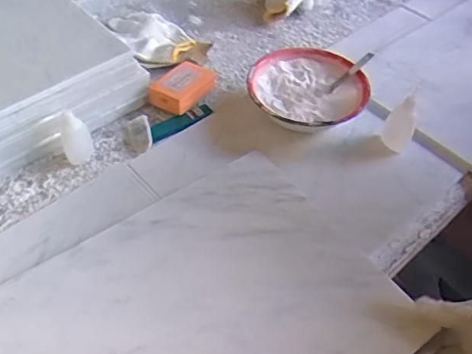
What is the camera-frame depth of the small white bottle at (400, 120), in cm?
61.2
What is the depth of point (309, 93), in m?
0.637
